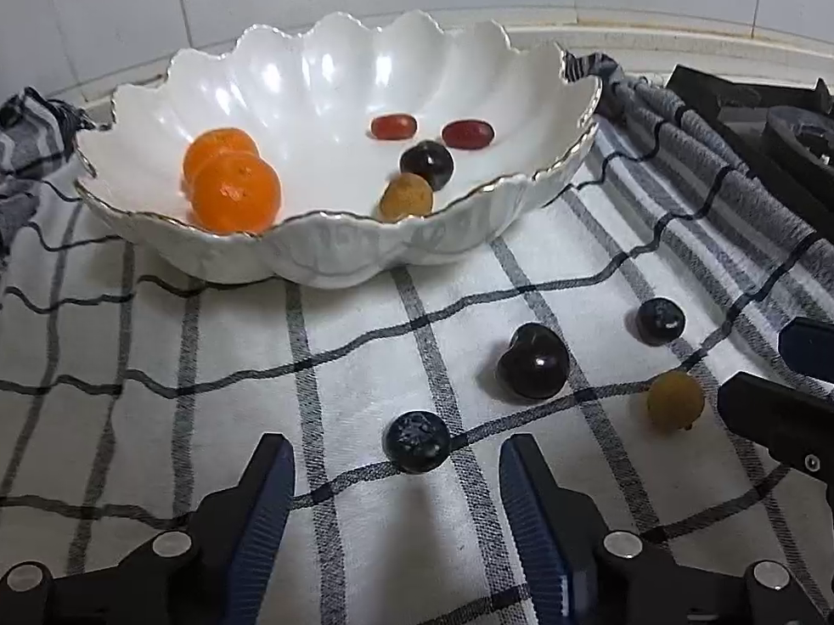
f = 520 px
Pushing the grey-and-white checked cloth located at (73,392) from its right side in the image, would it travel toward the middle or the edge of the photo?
the edge
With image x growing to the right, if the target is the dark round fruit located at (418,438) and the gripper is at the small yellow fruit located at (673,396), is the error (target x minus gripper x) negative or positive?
negative
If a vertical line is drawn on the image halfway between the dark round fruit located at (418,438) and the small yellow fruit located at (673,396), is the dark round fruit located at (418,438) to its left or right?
left
